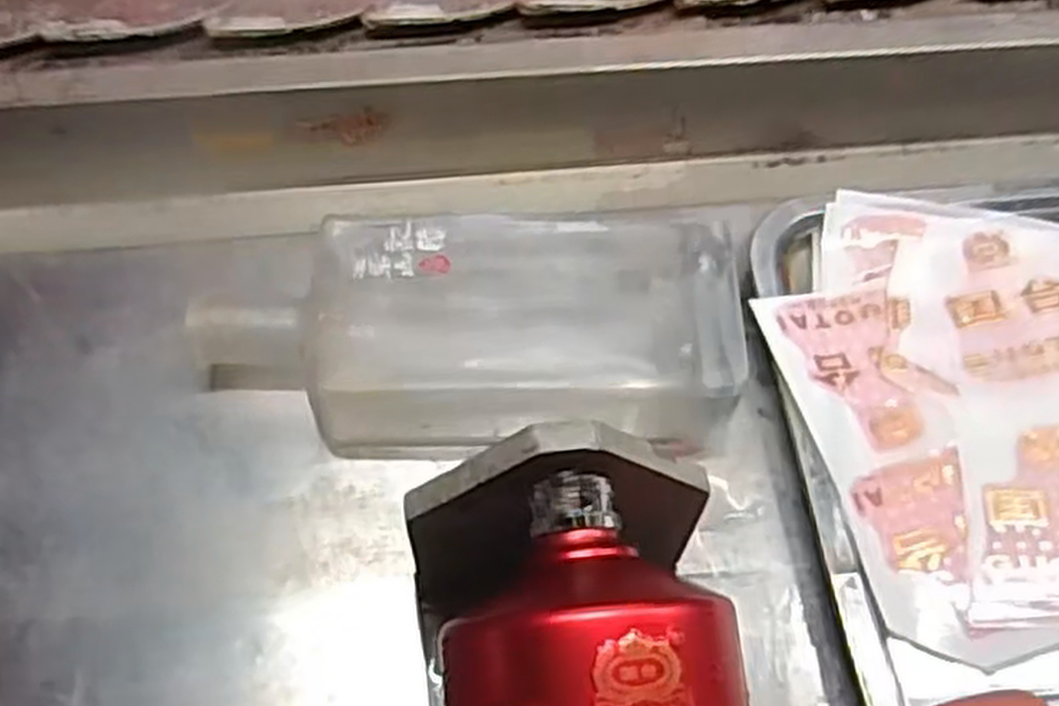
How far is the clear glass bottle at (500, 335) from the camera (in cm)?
41.2
